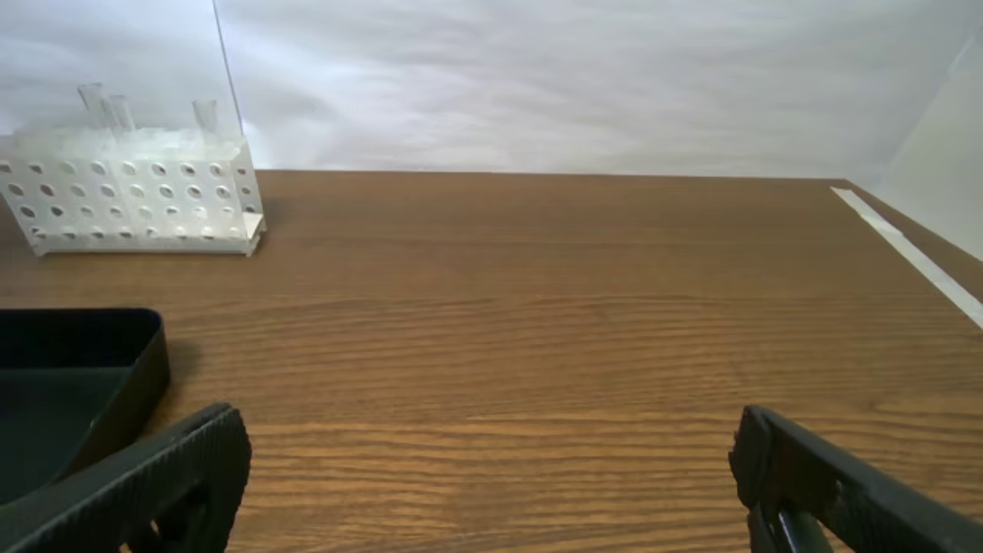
The TCP must translate sideways to align with the black tray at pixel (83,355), by 266 millimeters to the left.
